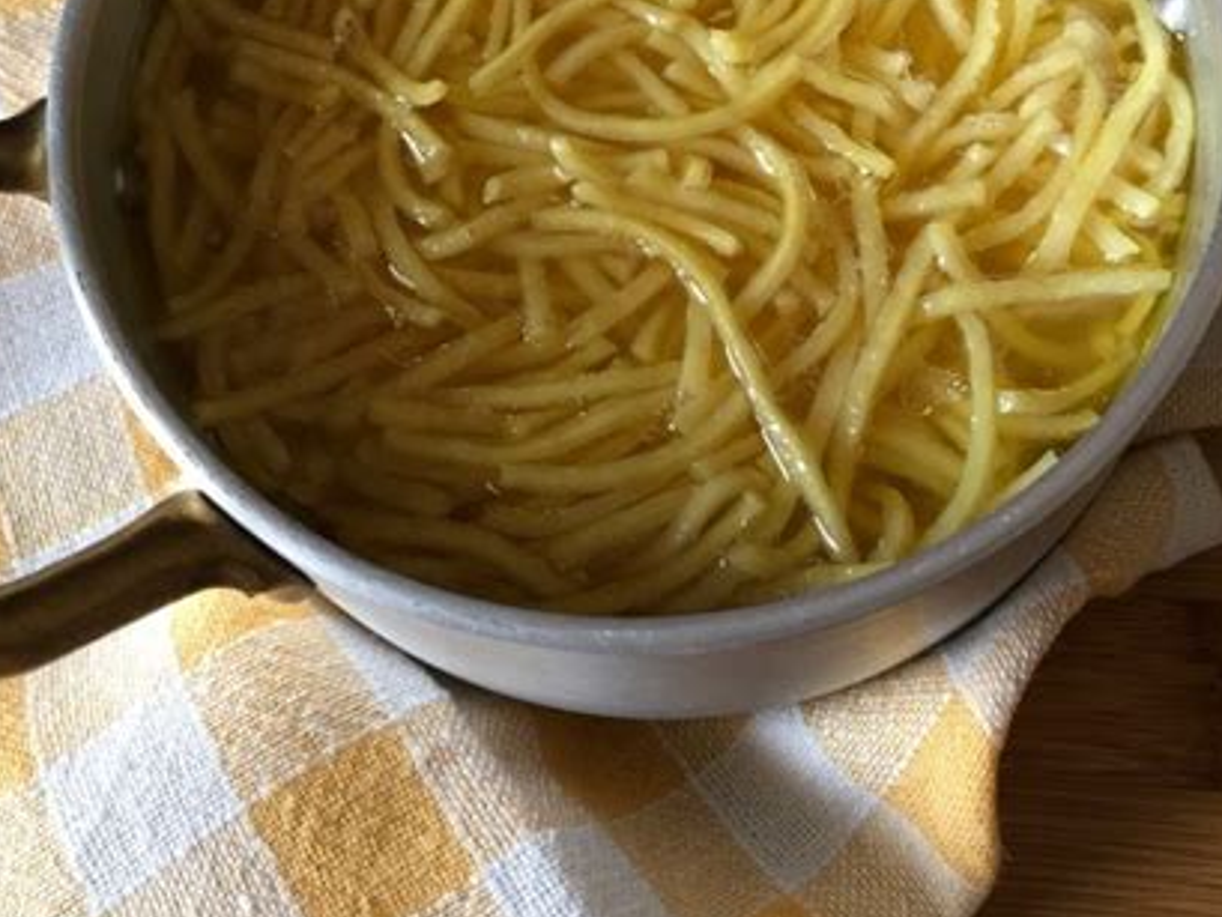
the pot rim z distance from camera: 39.7 centimeters
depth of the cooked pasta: 46.0 centimeters
